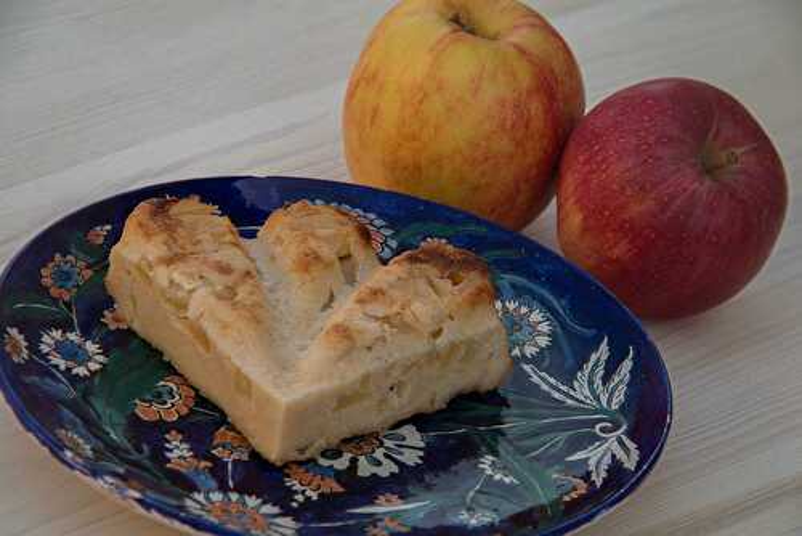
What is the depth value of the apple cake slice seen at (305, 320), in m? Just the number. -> 0.592
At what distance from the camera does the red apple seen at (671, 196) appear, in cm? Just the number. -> 64.3
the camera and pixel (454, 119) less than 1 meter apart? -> yes
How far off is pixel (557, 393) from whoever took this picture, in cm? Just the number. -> 61.4
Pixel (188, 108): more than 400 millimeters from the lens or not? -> yes
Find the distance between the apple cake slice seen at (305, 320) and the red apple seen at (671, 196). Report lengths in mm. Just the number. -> 127
